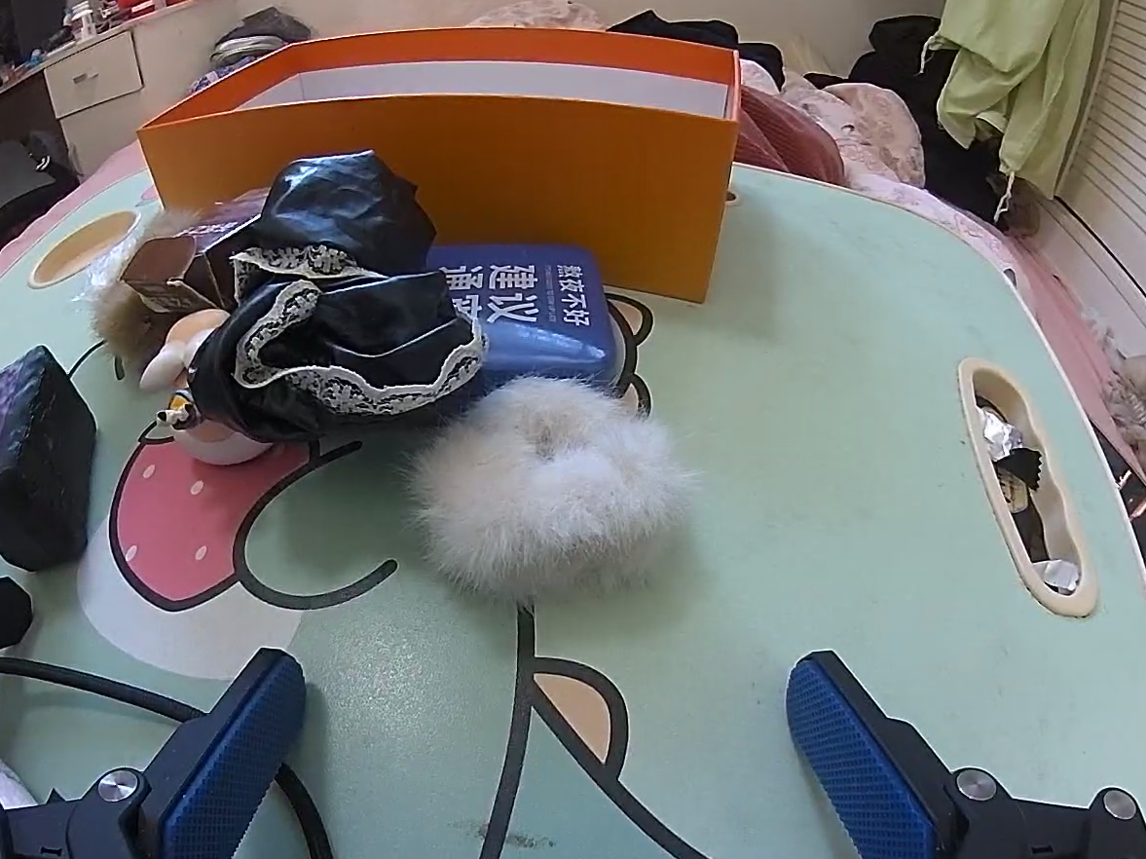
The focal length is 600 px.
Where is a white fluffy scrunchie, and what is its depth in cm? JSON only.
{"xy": [548, 490], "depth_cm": 11.1}
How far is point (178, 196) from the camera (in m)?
0.199
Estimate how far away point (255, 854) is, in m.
0.090
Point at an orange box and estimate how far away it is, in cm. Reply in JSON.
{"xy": [597, 142], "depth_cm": 15.2}
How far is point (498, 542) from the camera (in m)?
0.109
